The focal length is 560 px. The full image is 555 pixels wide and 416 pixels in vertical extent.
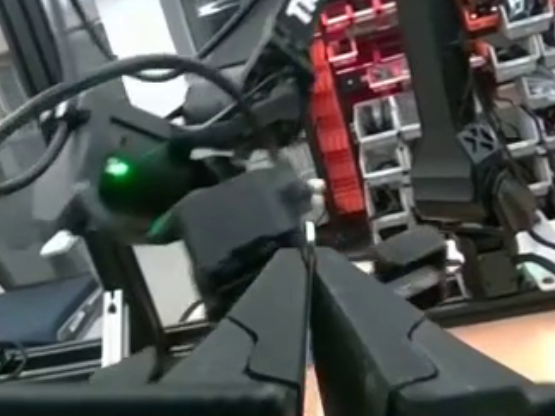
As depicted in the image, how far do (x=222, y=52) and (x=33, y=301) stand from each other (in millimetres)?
1839

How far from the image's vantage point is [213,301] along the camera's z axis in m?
0.264

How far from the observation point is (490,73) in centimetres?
199.4

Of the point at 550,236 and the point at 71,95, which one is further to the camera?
the point at 550,236

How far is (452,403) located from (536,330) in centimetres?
50.0

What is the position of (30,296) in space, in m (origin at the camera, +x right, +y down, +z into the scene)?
(-0.911, 0.323, 2.005)

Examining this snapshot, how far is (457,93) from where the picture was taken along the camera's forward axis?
0.486 metres

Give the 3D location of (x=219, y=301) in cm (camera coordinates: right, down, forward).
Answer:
(-2.8, 4.3, 26.2)

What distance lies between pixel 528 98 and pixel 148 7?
11.487 ft

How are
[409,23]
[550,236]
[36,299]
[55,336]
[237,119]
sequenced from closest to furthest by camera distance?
[237,119] → [409,23] → [550,236] → [55,336] → [36,299]

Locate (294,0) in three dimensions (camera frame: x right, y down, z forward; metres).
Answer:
(0.011, -0.136, 0.357)

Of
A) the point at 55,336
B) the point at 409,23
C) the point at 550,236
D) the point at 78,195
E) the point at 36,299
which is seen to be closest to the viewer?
the point at 78,195

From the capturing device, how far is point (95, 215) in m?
0.280

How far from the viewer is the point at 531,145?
200.9 cm

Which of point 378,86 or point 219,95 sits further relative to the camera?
point 378,86

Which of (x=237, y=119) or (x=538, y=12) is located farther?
(x=538, y=12)

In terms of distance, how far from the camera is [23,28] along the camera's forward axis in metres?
0.479

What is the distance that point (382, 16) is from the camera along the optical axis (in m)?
2.117

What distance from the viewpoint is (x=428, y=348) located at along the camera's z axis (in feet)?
0.223

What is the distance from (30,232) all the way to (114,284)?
1686 millimetres

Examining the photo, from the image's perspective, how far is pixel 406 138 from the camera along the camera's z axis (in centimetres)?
209.6

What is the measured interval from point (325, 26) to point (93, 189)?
6.859ft

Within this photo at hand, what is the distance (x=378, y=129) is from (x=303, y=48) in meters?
1.841
